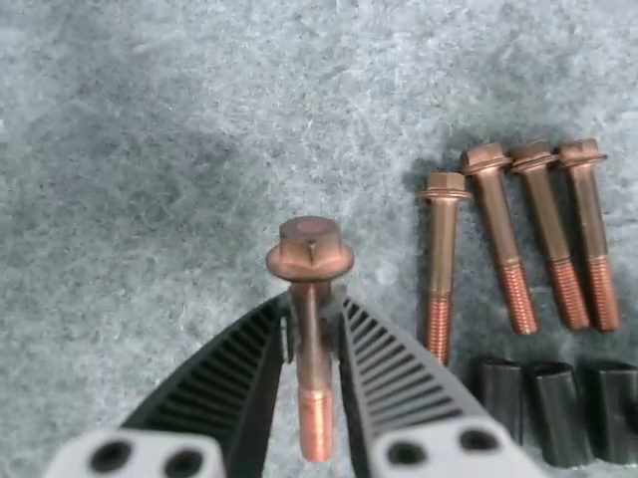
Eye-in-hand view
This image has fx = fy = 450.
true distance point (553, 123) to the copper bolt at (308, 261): 13.7 cm
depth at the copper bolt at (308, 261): 11.5 cm
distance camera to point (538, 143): 17.5 cm
